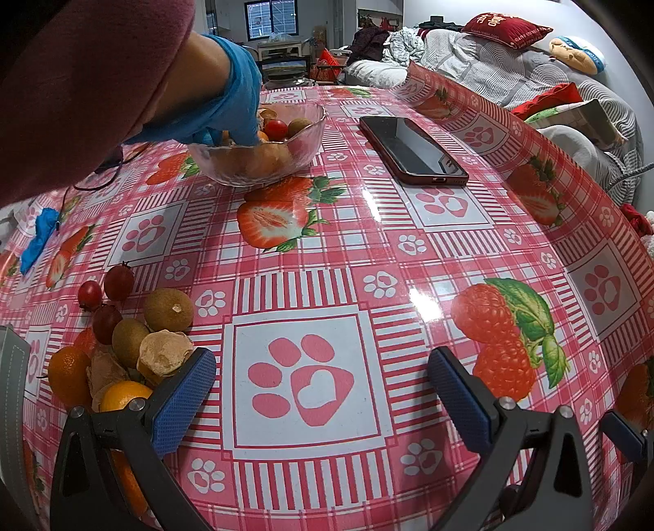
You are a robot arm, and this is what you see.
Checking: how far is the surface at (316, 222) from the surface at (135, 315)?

13.7 cm

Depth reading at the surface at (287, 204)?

17.9 cm

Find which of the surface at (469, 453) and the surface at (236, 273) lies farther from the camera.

The surface at (236, 273)

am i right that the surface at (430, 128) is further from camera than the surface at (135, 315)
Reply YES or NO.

YES

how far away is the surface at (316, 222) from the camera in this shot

16.7 cm

